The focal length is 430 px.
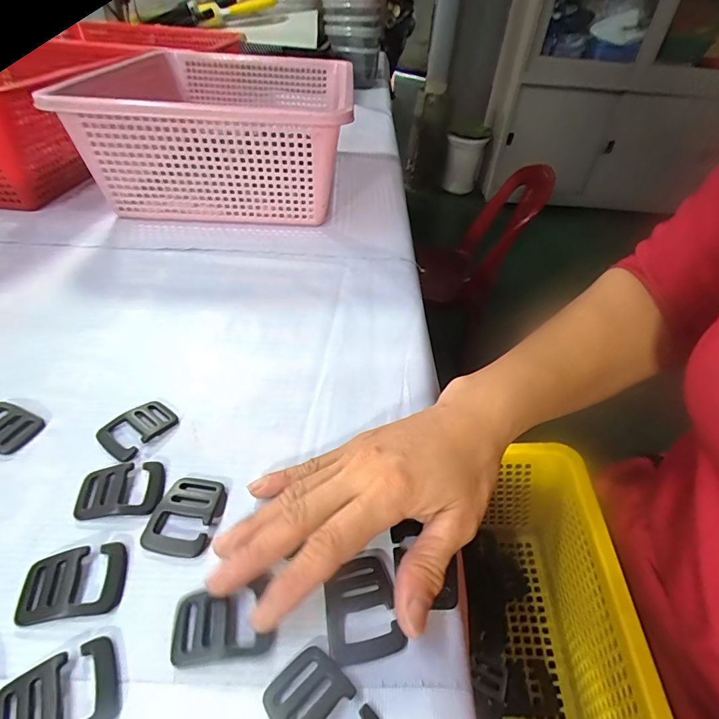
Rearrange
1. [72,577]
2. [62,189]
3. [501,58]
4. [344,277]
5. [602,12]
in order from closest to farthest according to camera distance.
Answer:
[72,577], [344,277], [62,189], [602,12], [501,58]

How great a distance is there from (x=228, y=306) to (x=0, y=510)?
214mm

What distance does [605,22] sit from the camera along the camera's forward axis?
76.12 inches

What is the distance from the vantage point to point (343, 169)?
0.64 meters

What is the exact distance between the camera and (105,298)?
0.38 meters

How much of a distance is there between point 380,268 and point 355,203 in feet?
0.62

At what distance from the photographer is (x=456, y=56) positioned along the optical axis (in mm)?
2367

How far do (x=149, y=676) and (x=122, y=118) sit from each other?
0.43m

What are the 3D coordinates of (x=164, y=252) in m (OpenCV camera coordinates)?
(-0.202, -0.111, 0.442)

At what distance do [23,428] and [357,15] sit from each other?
130.5cm

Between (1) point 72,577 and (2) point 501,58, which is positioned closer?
(1) point 72,577

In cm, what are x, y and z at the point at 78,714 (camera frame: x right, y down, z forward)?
(-11.1, 14.0, 16.9)

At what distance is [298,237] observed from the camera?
1.600 ft

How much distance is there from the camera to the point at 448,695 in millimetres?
176

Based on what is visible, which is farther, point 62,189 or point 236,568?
point 62,189

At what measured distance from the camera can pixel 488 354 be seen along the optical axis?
2.64m

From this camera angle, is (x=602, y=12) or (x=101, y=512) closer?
(x=101, y=512)

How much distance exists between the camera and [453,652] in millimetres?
188

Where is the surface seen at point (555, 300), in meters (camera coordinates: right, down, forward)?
(1.184, -0.360, 2.583)

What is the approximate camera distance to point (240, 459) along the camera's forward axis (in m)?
0.26

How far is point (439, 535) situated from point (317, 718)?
3.37 inches

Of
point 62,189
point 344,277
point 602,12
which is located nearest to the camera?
point 344,277

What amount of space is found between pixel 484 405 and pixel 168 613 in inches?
7.31
